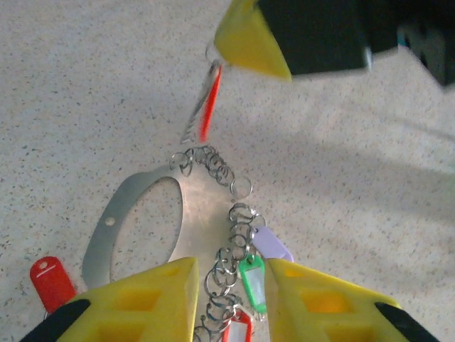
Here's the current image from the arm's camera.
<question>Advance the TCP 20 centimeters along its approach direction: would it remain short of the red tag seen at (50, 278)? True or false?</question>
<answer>False</answer>
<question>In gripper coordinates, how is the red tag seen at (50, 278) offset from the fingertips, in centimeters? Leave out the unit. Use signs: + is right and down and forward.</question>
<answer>-14.1, 9.9, 8.3</answer>
